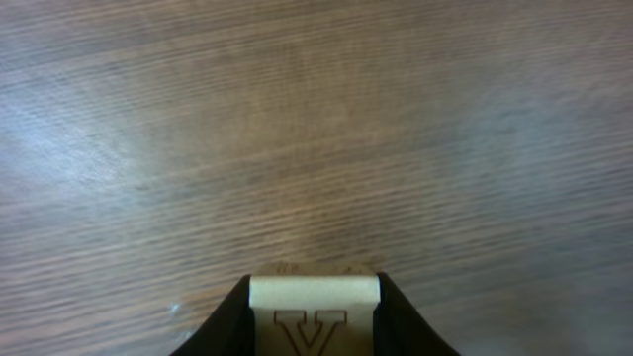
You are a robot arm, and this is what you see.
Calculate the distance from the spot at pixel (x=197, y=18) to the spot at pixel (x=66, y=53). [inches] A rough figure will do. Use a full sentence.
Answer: The spot at pixel (x=66, y=53) lies at a distance from the spot at pixel (x=197, y=18) of about 2 inches.
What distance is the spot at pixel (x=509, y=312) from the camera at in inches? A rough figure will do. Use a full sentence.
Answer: The range from the camera to the spot at pixel (x=509, y=312) is 6 inches.
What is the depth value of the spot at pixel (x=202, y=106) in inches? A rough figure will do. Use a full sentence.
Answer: The distance between the lens and the spot at pixel (x=202, y=106) is 5 inches.
